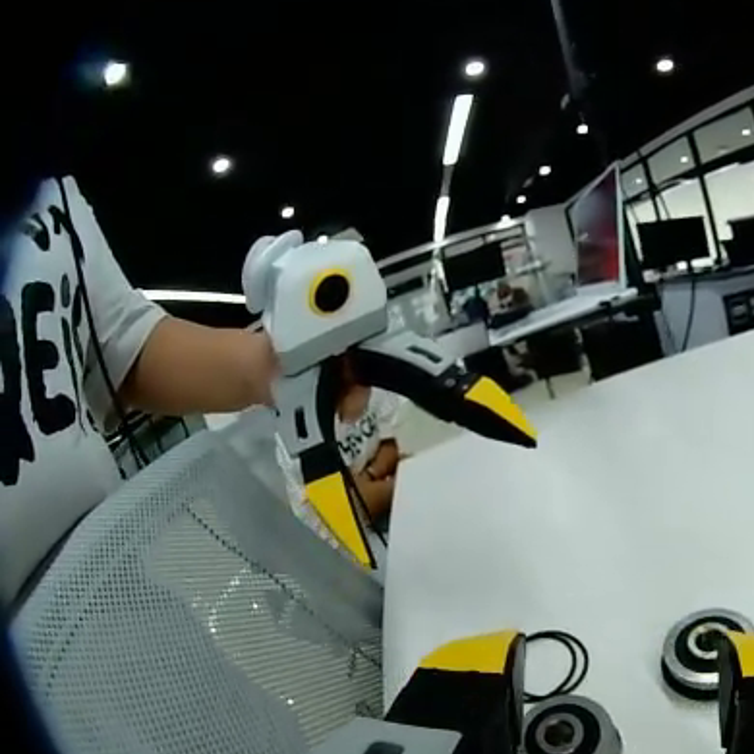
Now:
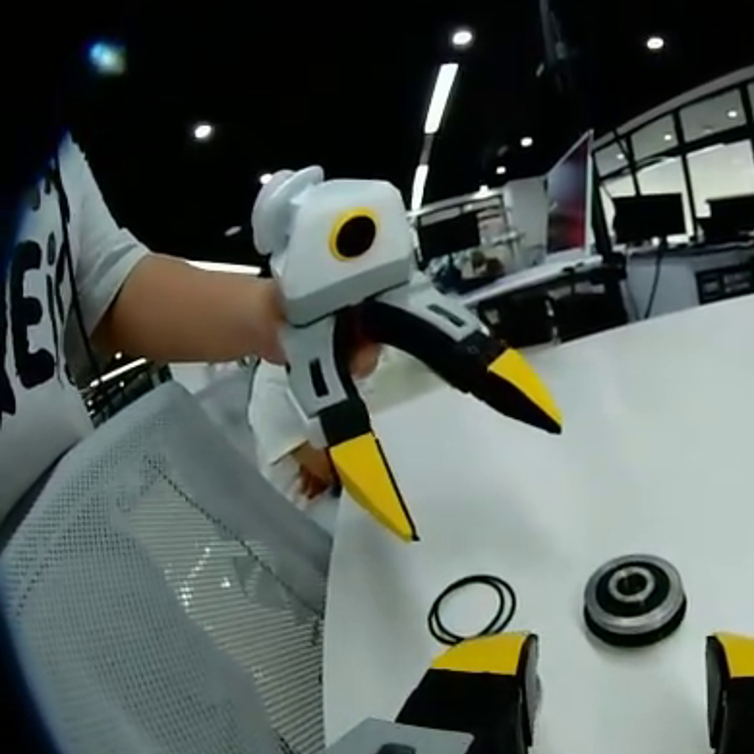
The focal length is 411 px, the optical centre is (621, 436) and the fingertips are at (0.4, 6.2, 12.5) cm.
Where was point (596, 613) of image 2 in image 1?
[674, 668]
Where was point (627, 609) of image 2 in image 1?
[705, 665]
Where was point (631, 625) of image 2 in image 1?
[710, 681]
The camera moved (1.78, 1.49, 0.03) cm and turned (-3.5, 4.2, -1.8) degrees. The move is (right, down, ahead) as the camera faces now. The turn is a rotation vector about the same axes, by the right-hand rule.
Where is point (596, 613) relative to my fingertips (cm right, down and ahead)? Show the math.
Match in image 1: (674, 668)
Lens distortion: too large to triangulate
Estimated depth ≈ 15.5 cm
Right of the camera ≈ -1.0 cm
Down from the camera ≈ 7.2 cm
From the fingertips = (right, down, depth) − fingertips = (-1.0, 7.2, 15.5) − (0.4, 6.2, 12.5) = (-1.4, 1.0, 3.0) cm
Between the fingers? no
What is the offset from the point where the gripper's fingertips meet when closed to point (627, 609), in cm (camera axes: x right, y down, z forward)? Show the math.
Match in image 1: (705, 665)
Lens distortion: too large to triangulate
Estimated depth ≈ 15.3 cm
Right of the camera ≈ 0.2 cm
Down from the camera ≈ 6.9 cm
From the fingertips = (right, down, depth) − fingertips = (0.2, 6.9, 15.3) − (0.4, 6.2, 12.5) = (-0.2, 0.7, 2.8) cm
Between the fingers? no
